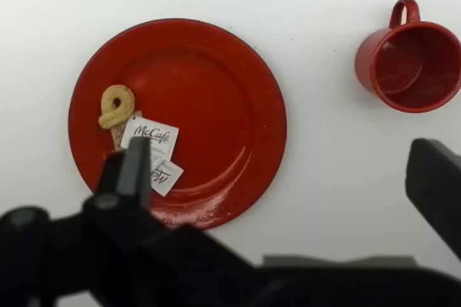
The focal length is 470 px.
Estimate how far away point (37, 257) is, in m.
0.093
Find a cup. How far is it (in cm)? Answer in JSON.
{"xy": [409, 65], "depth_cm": 53.6}
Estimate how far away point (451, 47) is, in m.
0.476
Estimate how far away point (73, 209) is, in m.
0.607
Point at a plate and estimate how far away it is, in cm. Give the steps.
Location: (213, 111)
Edges: (80, 74), (280, 163)
Span in the image = √((280 - 80)² + (163 - 74)²) = 219 px
Actual span ≈ 26.2 cm
Distance = focal length · actual span / span in the image = 470 · 26.2 / 219 = 56.2 cm
